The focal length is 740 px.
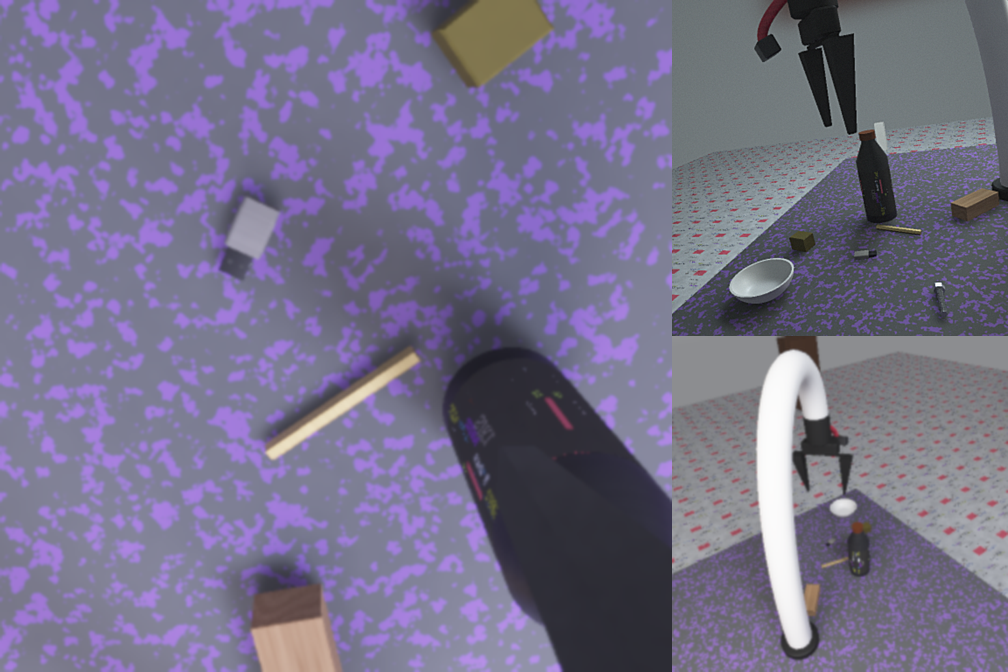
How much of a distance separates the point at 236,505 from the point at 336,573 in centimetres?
6.4

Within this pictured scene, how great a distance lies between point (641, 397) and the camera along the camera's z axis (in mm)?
349

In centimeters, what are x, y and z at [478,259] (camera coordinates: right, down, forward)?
(6.2, -3.3, 32.5)

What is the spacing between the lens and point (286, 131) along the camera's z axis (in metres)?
0.305

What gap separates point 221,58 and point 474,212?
12.3cm

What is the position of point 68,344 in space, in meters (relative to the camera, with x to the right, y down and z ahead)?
(-0.122, 0.004, 0.332)

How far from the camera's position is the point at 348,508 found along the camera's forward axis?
0.364 metres

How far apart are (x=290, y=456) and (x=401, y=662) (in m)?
0.136

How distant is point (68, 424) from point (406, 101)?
21.2 centimetres

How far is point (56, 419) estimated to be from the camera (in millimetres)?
344

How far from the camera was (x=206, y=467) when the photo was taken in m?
0.355

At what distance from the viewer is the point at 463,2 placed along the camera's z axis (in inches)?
11.46

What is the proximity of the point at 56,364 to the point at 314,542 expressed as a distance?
152 mm

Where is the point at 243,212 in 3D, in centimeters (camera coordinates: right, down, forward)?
(-3.9, -5.2, 30.8)

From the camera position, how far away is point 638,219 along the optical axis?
0.322 metres

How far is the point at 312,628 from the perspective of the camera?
1.167 ft

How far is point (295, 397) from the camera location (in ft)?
1.128
